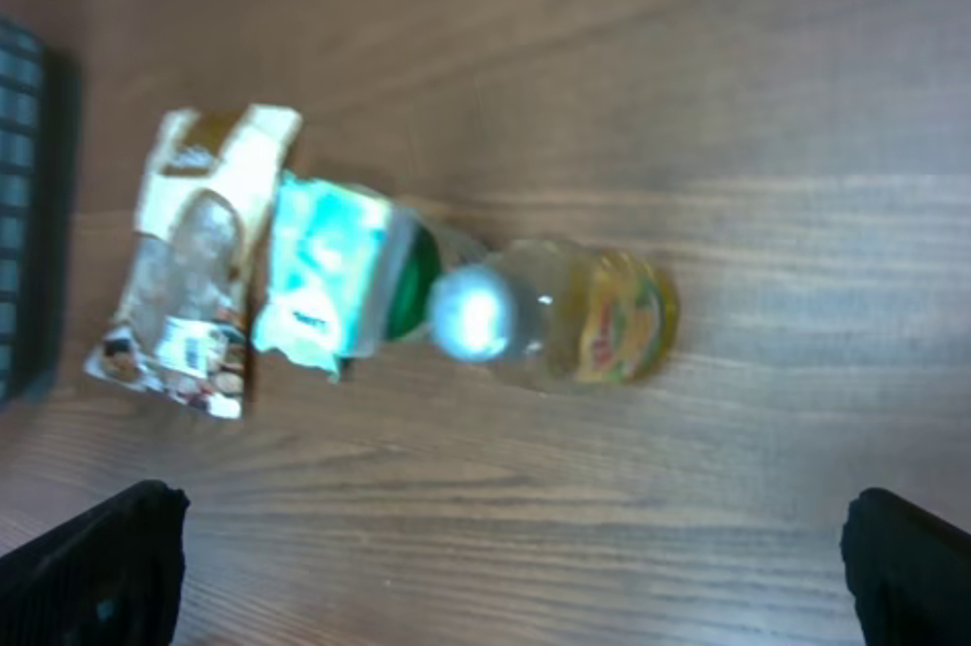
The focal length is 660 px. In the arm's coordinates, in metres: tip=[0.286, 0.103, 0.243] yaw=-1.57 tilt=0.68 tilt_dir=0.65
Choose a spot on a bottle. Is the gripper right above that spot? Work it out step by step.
Bottle: pixel (557, 313)
Spot straight below the gripper: (760, 398)
Offset right in the image ~ -0.050 m
Offset up in the image ~ 0.036 m
Image right, in the arm's axes = (cos(yaw), sin(yaw)) = (cos(-1.57), sin(-1.57)) = (0.001, -1.000)
Image up, in the arm's axes = (-sin(yaw), cos(yaw)) = (1.000, 0.001)
Move = offset right * image right + offset up * image up = -0.050 * (0.001, -1.000) + 0.036 * (1.000, 0.001) = (0.036, 0.050) m
Goal = tip + move = (0.286, 0.103) + (0.036, 0.050) = (0.322, 0.153) m
Length of the move = sqrt(0.036**2 + 0.050**2) = 0.062 m
Lined up (within 0.02 m)? 0.062 >= 0.02, so no
